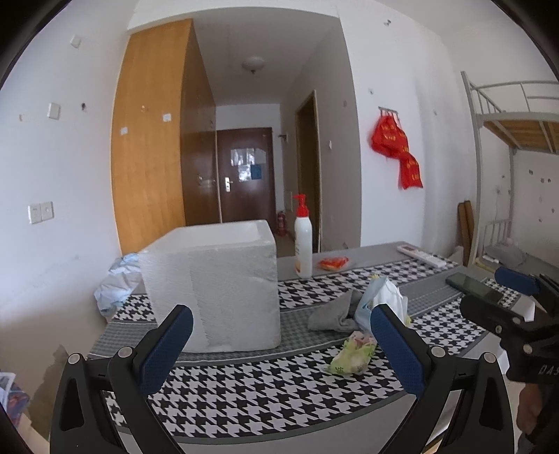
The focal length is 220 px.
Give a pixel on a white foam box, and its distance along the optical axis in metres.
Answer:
(217,286), 0.248 metres

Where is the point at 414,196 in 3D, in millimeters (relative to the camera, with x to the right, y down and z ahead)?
(1149, -399, 1564)

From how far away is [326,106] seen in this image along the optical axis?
1757 millimetres

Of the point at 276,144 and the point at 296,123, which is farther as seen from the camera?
the point at 276,144

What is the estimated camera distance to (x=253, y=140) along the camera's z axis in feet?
11.839

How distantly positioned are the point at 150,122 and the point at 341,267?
1.534m

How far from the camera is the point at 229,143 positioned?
353.0 centimetres

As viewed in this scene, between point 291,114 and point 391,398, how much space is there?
11.299ft

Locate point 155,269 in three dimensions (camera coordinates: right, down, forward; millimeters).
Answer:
(-155, 32, 231)

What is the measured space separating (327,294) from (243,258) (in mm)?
256

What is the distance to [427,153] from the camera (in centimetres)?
148.8

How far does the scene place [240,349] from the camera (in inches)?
11.00

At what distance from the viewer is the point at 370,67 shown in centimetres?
119.9

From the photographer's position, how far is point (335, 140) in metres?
1.718

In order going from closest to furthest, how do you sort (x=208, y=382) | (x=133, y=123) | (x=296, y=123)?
(x=208, y=382)
(x=133, y=123)
(x=296, y=123)

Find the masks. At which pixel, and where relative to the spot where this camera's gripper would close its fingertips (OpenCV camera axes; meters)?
[378, 297], offset (0.167, 0.058, 0.203)

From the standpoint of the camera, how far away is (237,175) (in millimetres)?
3722

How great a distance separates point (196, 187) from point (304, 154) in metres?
1.608

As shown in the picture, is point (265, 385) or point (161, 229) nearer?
point (265, 385)
